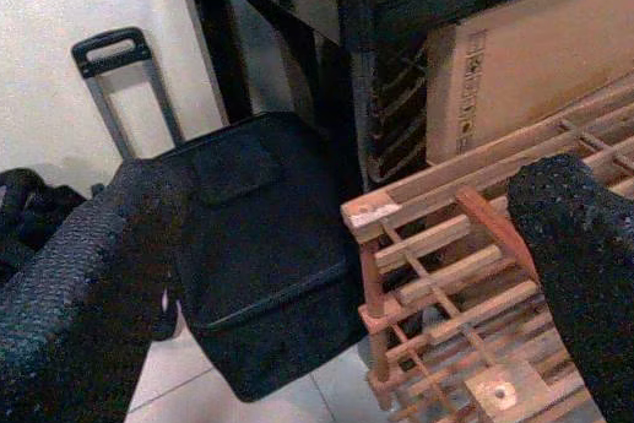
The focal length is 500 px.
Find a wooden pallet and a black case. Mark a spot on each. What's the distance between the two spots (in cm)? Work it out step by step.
Wooden pallet: at (486, 372), depth ~ 34.4 cm
Black case: at (296, 316), depth ~ 70.2 cm
Offset across the image ~ 17.3 cm
Depth offset = 70.2 - 34.4 = 35.8 cm
Total distance = sqrt(offset across the image**2 + depth offset**2) = sqrt(17.3**2 + 35.8**2) = 39.8 cm
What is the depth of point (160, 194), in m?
0.086
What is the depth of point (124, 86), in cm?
101.6
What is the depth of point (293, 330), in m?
0.719
